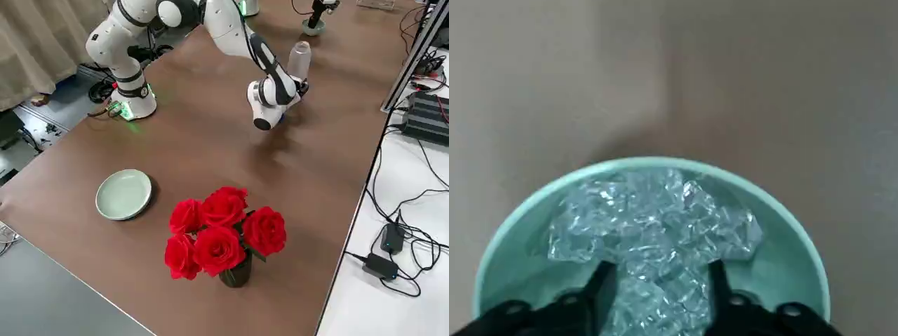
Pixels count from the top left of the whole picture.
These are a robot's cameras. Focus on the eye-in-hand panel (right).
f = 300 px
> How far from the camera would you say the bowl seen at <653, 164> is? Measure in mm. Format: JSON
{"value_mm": 109}
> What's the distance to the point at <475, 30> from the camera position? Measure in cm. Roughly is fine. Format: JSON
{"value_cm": 14}
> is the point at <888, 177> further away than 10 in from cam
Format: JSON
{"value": false}
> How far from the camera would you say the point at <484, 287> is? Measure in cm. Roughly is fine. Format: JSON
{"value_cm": 11}
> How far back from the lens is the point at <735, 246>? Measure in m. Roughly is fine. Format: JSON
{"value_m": 0.14}
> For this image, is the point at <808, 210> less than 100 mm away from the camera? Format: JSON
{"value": false}
